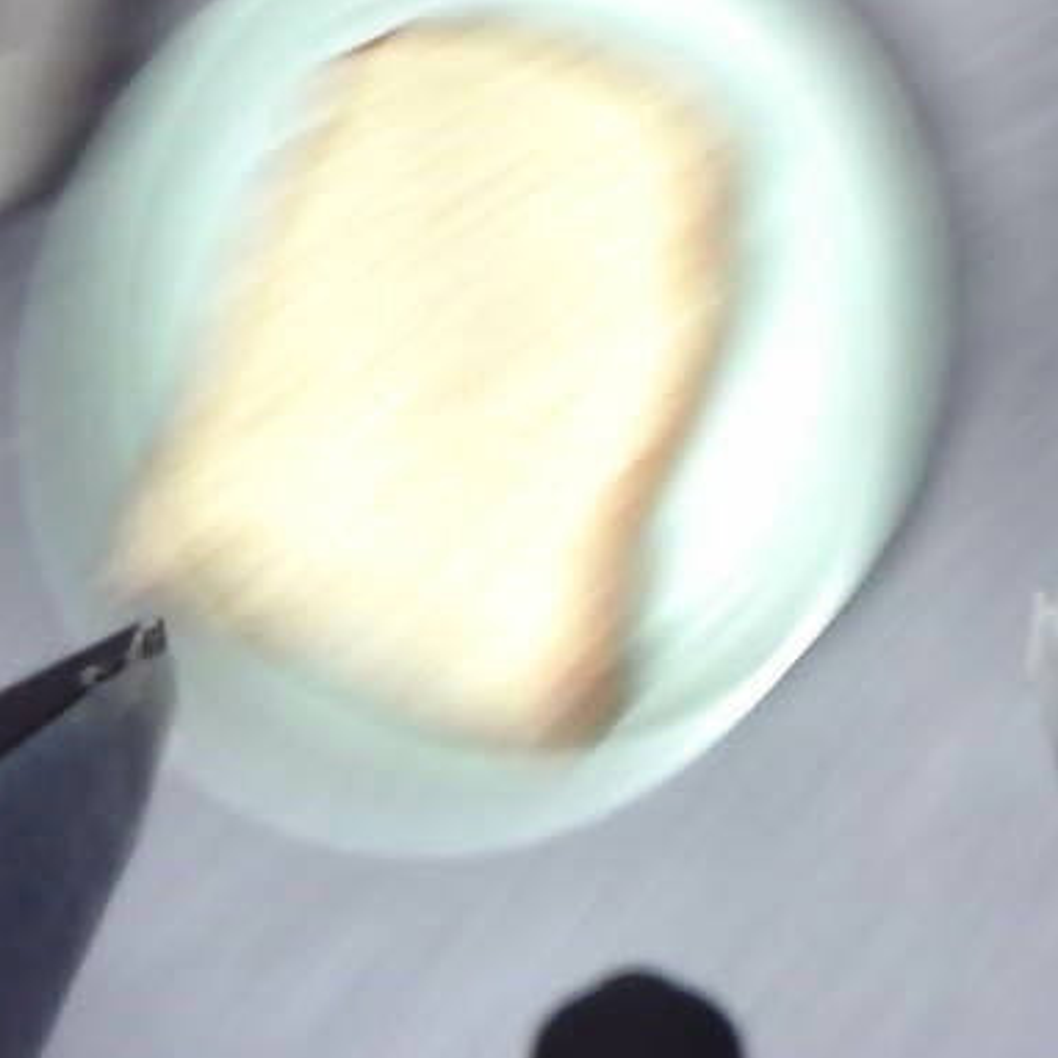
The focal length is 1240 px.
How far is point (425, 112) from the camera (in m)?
0.271
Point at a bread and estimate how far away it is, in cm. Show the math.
Pixel: (408, 469)
Edges: (339, 681), (616, 58)
Span in the image = √((616 − 339)² + (681 − 58)²) = 682 px
Real span ≈ 14.5 cm
Depth = focal length × real span / span in the image = 1240 × 14.5 / 682 = 26.4 cm
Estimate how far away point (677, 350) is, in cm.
24.3
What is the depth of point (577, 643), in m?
0.243
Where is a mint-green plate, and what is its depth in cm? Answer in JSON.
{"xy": [801, 458], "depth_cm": 25.3}
